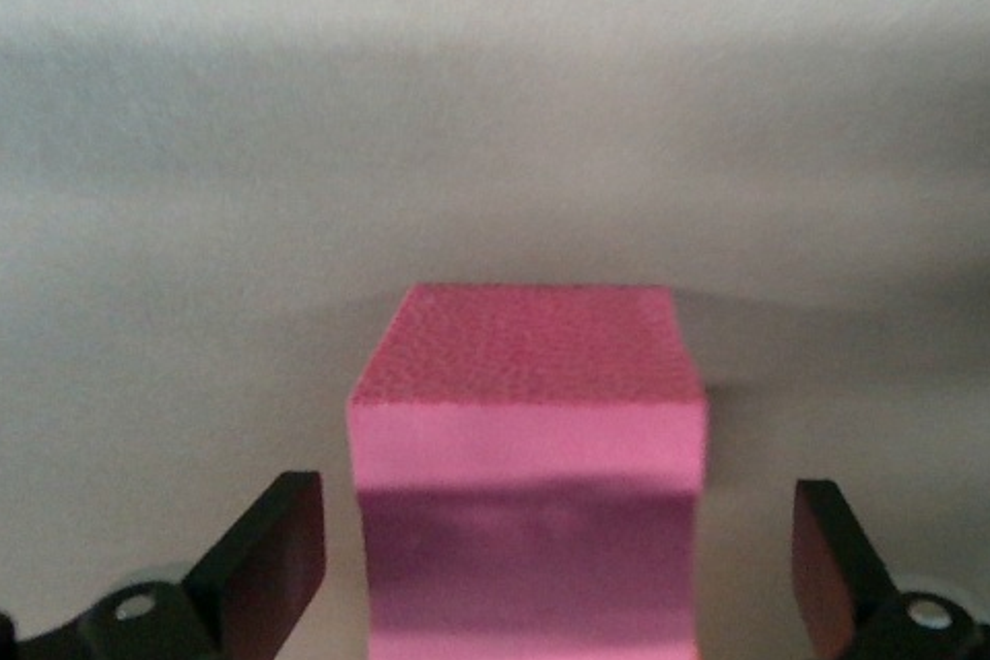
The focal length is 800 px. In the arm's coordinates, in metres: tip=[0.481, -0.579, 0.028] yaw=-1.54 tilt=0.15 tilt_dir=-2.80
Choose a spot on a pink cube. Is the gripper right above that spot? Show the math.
Pink cube: at (533, 489)
Going straight down, the gripper lands at: (560, 521)
Error right in the image ≈ -0.003 m
Error up in the image ≈ 0.024 m
Image right, in the arm's axes = (cos(yaw), sin(yaw)) = (cos(-1.54), sin(-1.54)) = (0.031, -1.000)
Image up, in the arm's axes = (-sin(yaw), cos(yaw)) = (1.000, 0.031)
Move = error right × image right + error up × image up = -0.003 × (0.031, -1.000) + 0.024 × (1.000, 0.031) = (0.024, 0.004) m
Target = tip + move = (0.481, -0.579) + (0.024, 0.004) = (0.505, -0.575) m
Distance to move = √(0.024² + 0.004²) = 0.024 m
Lined up (within 0.02 m)? 0.024 ≥ 0.02, so no
